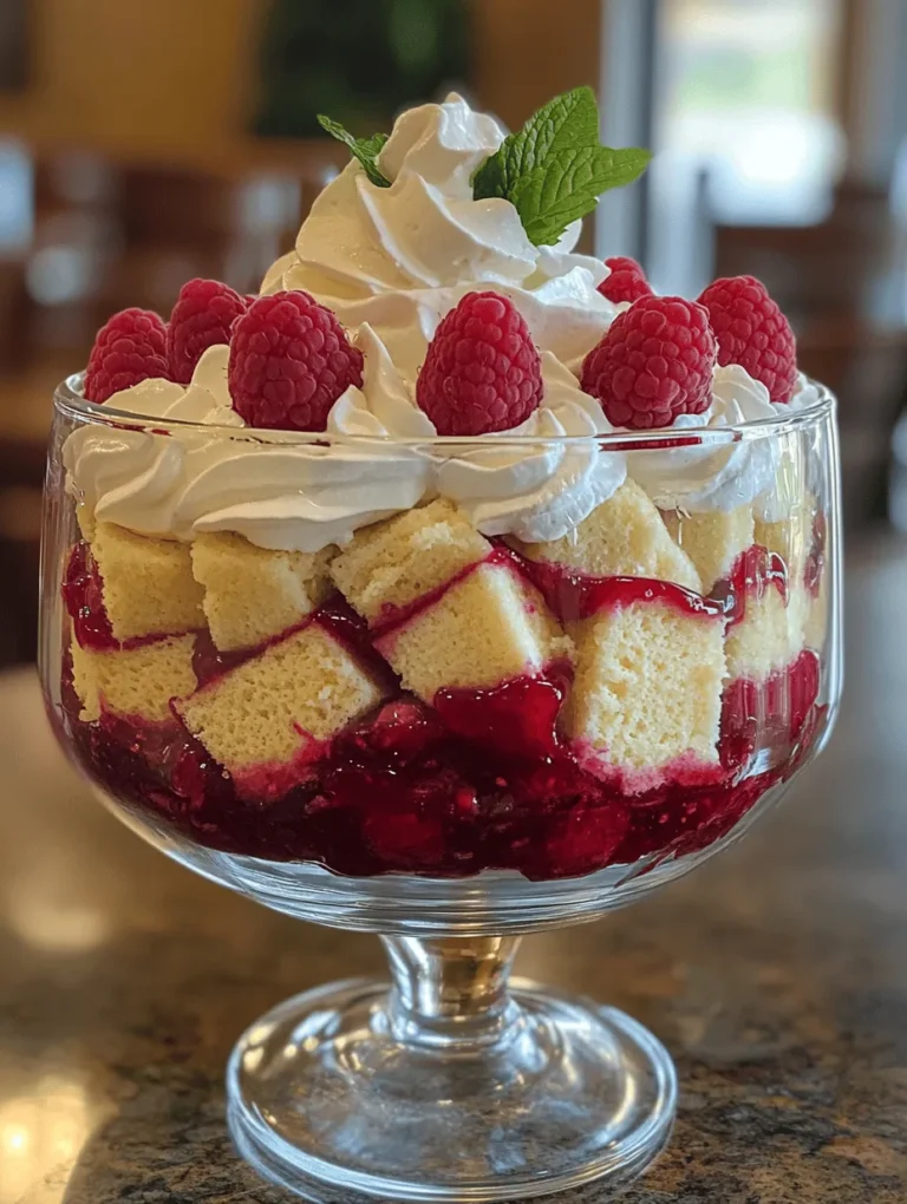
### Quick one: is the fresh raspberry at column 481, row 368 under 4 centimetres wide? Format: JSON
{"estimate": true}

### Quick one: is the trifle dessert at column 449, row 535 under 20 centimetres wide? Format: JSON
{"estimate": true}

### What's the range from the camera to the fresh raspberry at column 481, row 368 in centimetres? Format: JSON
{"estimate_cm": 36.2}

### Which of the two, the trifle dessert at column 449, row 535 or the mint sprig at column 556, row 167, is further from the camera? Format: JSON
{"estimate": "mint sprig"}

